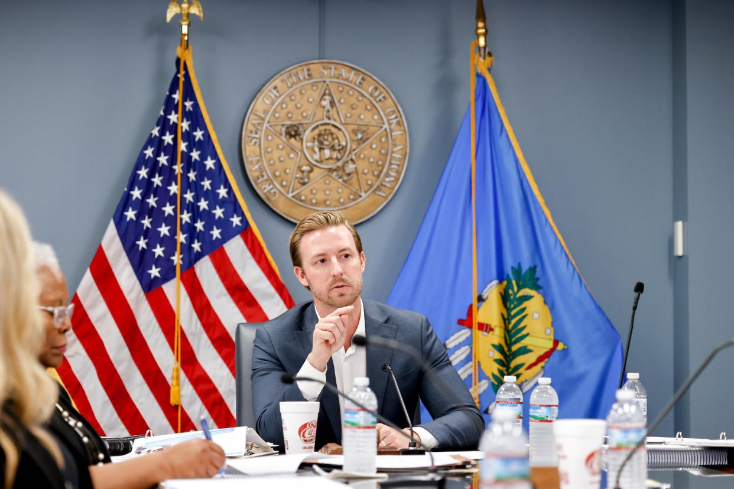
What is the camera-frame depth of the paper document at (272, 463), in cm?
581.0
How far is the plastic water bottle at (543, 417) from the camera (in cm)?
609.1
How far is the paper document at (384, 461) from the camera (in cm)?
582.0
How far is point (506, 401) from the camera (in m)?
6.453
